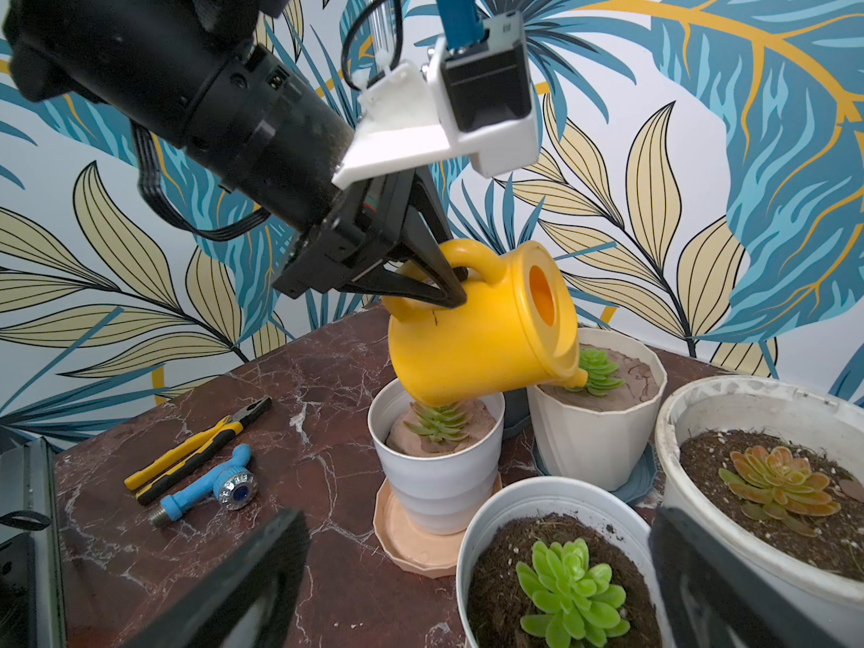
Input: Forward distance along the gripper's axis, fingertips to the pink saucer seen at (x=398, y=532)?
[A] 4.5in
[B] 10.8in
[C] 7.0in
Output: C
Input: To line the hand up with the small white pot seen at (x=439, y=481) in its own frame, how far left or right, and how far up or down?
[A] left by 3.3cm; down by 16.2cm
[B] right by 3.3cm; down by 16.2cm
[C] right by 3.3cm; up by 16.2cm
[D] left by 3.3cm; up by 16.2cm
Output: A
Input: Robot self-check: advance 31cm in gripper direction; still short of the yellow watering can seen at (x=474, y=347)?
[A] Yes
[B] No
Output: B
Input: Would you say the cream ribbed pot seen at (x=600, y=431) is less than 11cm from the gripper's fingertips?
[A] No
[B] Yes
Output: A
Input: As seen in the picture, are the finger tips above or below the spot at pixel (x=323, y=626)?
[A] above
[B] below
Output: A
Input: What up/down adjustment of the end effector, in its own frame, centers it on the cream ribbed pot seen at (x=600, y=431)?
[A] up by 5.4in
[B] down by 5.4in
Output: B
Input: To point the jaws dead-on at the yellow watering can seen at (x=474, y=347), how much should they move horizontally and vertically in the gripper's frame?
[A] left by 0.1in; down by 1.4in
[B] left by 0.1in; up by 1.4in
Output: A
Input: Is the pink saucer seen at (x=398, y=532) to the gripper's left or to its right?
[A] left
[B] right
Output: A
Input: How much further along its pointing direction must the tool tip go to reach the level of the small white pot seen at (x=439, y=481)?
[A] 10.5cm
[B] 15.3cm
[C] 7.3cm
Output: B
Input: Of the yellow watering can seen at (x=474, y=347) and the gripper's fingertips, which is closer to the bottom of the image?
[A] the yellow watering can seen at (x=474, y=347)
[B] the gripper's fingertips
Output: B
